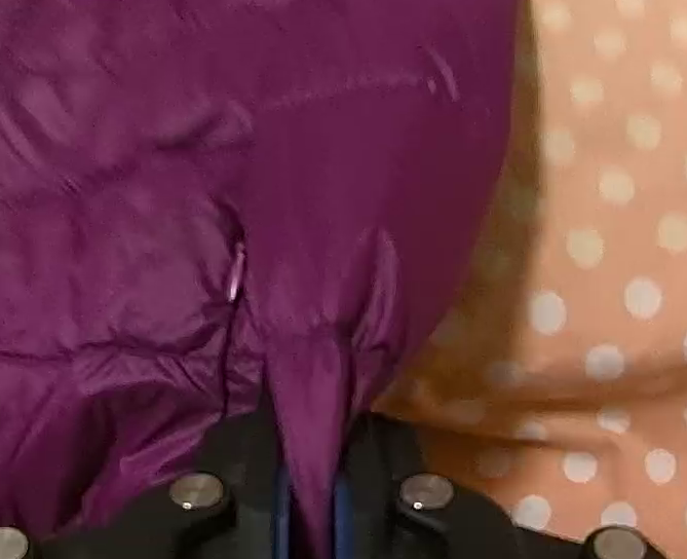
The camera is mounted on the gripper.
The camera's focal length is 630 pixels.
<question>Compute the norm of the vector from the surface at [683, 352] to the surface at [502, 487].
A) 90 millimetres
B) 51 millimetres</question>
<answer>B</answer>
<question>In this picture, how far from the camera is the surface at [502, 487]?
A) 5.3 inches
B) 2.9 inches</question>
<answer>A</answer>
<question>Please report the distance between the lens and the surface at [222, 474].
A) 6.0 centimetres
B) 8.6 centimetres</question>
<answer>B</answer>
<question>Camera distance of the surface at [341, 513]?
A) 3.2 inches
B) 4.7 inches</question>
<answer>A</answer>
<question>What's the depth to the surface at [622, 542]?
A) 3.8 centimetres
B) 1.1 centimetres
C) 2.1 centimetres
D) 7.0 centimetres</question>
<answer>D</answer>
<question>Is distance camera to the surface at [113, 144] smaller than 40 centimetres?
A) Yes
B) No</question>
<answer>A</answer>
